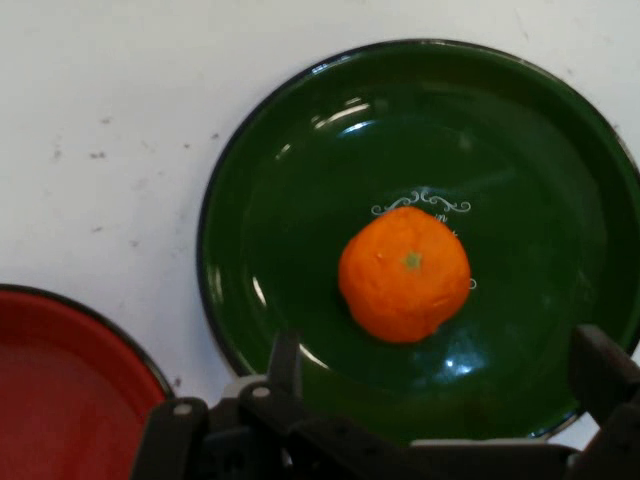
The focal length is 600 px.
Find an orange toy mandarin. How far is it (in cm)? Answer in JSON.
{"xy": [403, 272], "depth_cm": 27.9}
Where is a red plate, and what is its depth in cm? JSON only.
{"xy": [81, 387], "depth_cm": 30.9}
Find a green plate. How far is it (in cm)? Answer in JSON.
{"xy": [461, 132], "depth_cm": 35.1}
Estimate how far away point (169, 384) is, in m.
0.32
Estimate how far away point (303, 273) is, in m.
0.33
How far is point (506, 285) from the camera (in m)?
0.32
